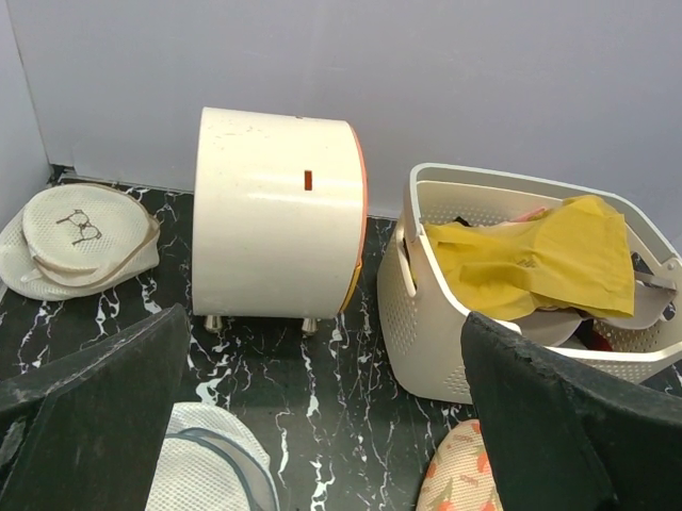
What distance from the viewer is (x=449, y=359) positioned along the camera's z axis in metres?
0.513

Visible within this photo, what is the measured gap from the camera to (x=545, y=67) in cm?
68.0

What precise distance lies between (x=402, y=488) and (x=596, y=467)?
49.3cm

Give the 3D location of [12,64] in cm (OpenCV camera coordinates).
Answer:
(-42.2, -24.6, 57.5)

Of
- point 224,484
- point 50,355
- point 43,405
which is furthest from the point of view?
point 50,355

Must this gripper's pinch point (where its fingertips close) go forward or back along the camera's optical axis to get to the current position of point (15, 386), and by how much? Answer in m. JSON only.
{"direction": "back", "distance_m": 0.068}

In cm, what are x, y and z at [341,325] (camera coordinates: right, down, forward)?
(0.0, 9.7, 64.1)

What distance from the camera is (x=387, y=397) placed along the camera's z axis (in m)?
0.583

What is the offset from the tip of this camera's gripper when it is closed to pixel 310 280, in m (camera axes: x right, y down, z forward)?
(-0.026, 0.006, 0.331)

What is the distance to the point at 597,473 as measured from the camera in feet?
0.239

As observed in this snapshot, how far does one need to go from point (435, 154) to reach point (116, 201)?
50.2cm

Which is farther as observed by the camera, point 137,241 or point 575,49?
point 575,49

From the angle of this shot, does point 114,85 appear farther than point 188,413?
Yes

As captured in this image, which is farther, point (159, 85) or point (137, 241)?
point (159, 85)

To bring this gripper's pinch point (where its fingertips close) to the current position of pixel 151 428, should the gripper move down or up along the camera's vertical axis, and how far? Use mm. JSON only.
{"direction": "down", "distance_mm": 25}

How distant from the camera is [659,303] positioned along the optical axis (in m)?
0.602

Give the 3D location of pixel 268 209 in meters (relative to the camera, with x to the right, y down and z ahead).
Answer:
(-0.069, -0.044, 0.438)

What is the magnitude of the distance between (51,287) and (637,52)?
858mm

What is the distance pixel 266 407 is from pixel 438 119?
1.632 feet

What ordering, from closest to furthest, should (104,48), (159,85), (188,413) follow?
(188,413) < (104,48) < (159,85)

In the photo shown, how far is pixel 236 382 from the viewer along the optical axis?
1.787ft

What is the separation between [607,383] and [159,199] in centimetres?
72.4

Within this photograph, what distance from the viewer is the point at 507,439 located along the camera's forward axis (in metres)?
0.109

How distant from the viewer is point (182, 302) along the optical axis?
1.972 ft

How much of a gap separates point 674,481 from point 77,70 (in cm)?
74.3

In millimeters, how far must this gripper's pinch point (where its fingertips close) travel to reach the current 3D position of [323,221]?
308

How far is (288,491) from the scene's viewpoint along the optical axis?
479 millimetres
